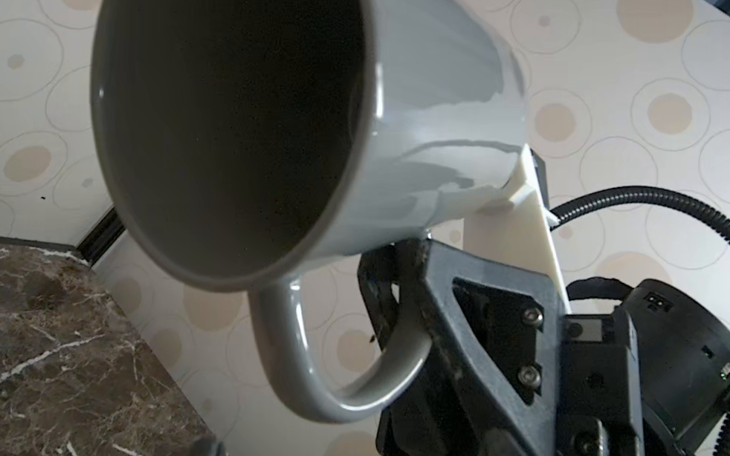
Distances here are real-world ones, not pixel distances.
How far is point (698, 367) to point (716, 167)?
about 23.7 in
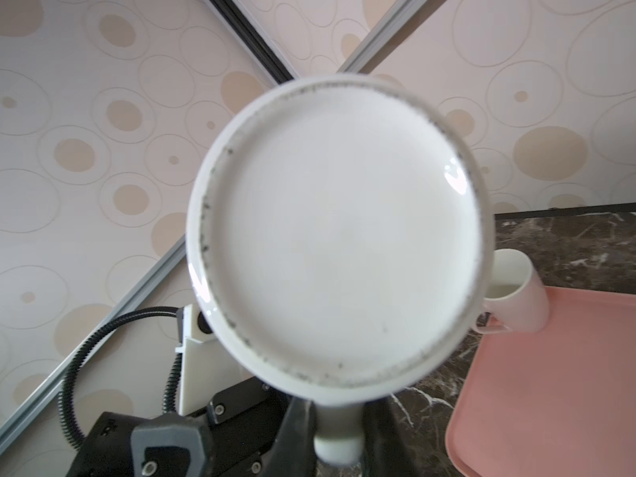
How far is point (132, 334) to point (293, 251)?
about 25.8 in
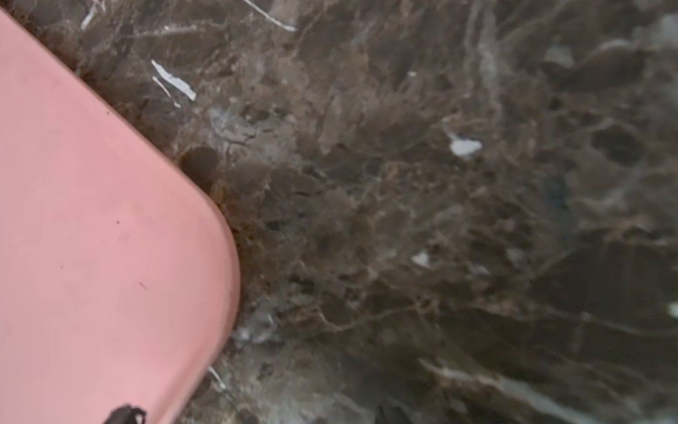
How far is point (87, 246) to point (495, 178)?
about 5.6 in
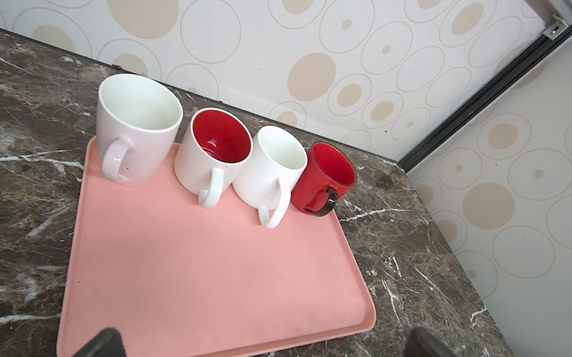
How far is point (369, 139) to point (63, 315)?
about 28.8 in
